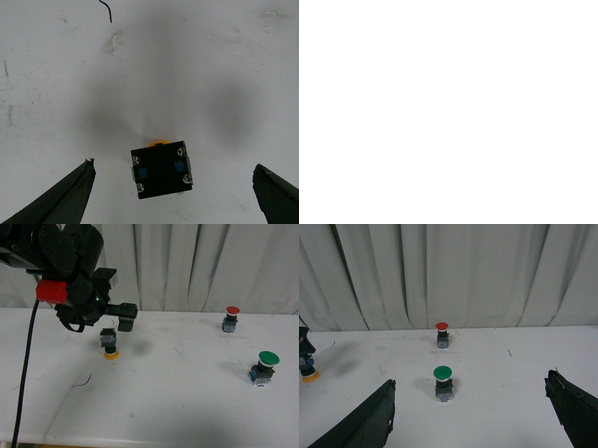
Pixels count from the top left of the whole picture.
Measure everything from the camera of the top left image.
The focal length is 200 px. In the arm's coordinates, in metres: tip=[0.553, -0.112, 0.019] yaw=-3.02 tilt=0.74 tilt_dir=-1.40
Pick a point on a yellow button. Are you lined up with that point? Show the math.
Yellow button: at (161, 168)
Where the gripper would land, going straight down: (168, 162)
Error right in the picture ≈ -0.003 m
Error up in the picture ≈ -0.004 m
Picture right, in the arm's axes = (cos(yaw), sin(yaw)) = (cos(-3.02), sin(-3.02)) = (-0.993, -0.121)
Picture up, in the arm's axes = (-sin(yaw), cos(yaw)) = (0.121, -0.993)
Move = error right * picture right + error up * picture up = -0.003 * (-0.993, -0.121) + (-0.004) * (0.121, -0.993) = (0.002, 0.004) m
Target = tip + move = (0.553, -0.112) + (0.002, 0.004) = (0.555, -0.108) m
Distance to move = sqrt(0.002^2 + 0.004^2) = 0.004 m
Lined up (within 0.02 m)? 0.004 < 0.02, so yes
